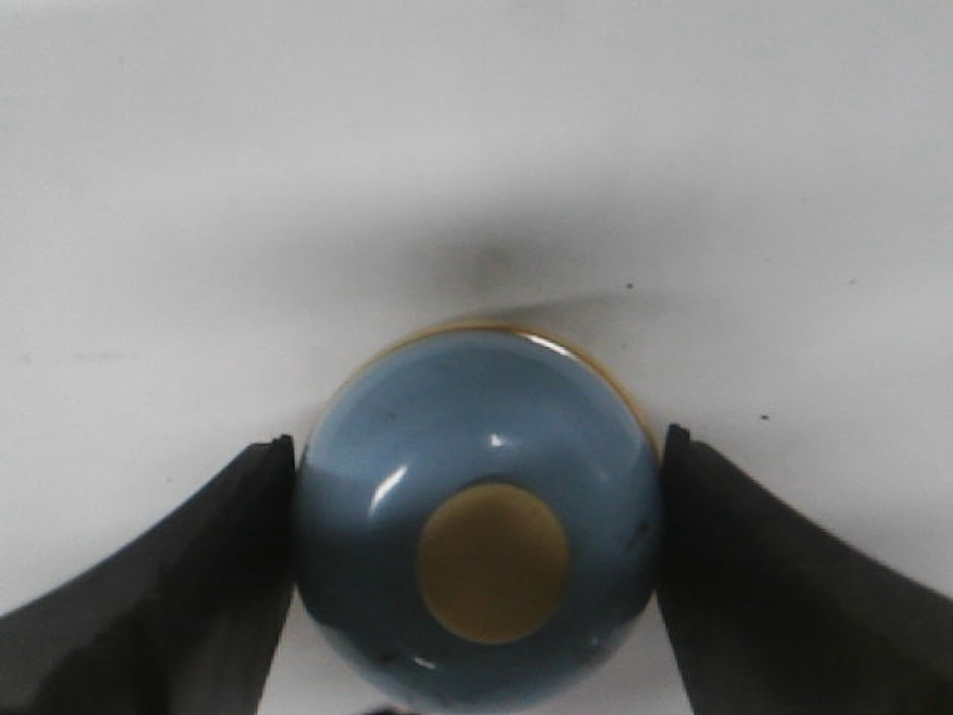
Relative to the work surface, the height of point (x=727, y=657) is 0.07 metres.
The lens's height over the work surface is 0.16 metres.
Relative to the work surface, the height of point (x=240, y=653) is 0.06 metres.
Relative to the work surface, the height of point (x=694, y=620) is 0.06 metres.
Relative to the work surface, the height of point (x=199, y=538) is 0.07 metres.
